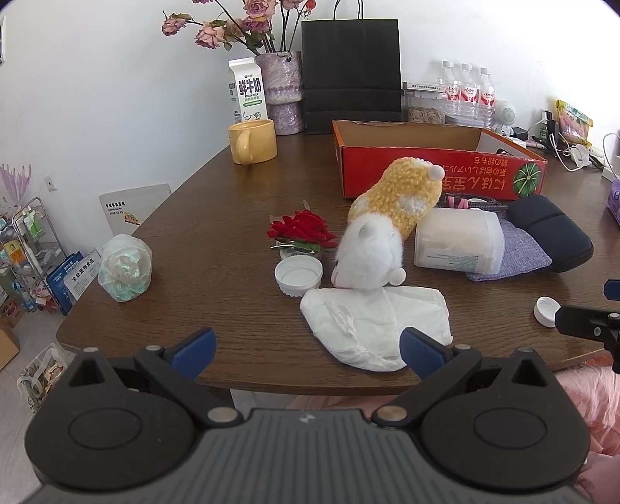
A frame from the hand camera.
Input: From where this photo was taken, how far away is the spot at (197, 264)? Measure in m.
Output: The z-distance from the camera to the spot at (197, 264) is 0.294 meters.
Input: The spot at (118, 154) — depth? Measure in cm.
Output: The spot at (118, 154) appears at a camera distance of 92.4 centimeters.
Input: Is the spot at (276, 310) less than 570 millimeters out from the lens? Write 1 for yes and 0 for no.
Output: 1
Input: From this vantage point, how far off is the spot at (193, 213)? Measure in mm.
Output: The spot at (193, 213) lies at roughly 396 millimeters from the camera.
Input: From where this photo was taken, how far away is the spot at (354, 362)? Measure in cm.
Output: The spot at (354, 362) has a depth from the camera of 18.1 centimeters.
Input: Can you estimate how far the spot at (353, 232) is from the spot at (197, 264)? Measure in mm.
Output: The distance separating the spot at (197, 264) and the spot at (353, 232) is roughly 171 millimeters.
